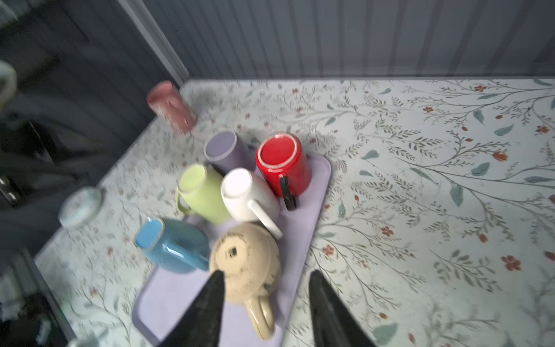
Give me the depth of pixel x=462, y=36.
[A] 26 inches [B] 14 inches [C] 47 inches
[B] 14 inches
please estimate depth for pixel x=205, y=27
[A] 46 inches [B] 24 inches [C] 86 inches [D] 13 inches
[B] 24 inches
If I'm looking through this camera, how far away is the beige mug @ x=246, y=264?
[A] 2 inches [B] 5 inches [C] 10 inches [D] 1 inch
[C] 10 inches
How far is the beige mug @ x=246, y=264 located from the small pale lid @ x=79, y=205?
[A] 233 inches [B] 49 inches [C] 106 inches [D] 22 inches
[D] 22 inches
